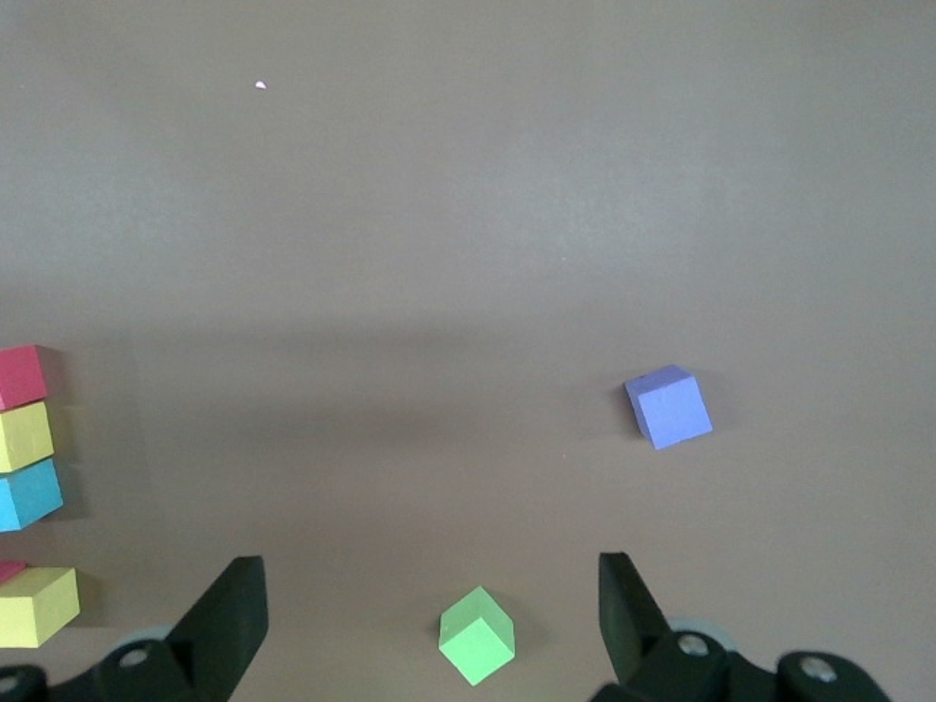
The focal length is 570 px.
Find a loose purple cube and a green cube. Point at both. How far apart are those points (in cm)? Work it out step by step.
Loose purple cube: at (669, 405), depth ~ 54.8 cm
Green cube: at (478, 636), depth ~ 59.4 cm
Offset in the image plane ~ 30.9 cm
Depth offset = 59.4 - 54.8 = 4.6 cm
Distance = sqrt(offset in the image plane**2 + depth offset**2) = sqrt(30.9**2 + 4.6**2) = 31.2 cm
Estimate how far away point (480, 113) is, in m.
0.569
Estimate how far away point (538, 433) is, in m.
0.620
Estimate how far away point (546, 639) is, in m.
0.659
